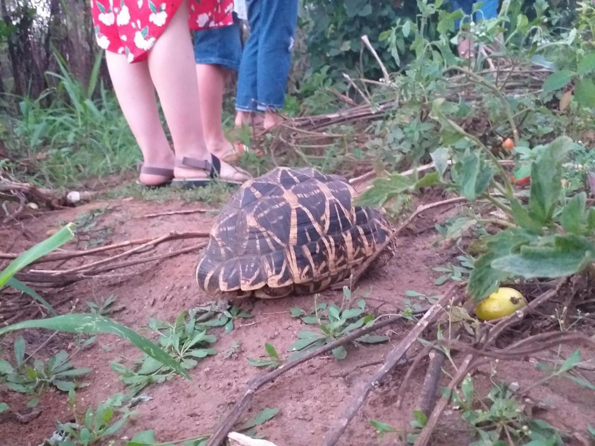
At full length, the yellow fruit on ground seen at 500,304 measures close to 6.3 centimeters.
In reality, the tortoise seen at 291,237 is 18.3 centimeters wide.
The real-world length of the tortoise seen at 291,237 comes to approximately 27.3 centimeters.
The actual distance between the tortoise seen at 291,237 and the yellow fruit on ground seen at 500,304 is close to 31.3 centimeters.
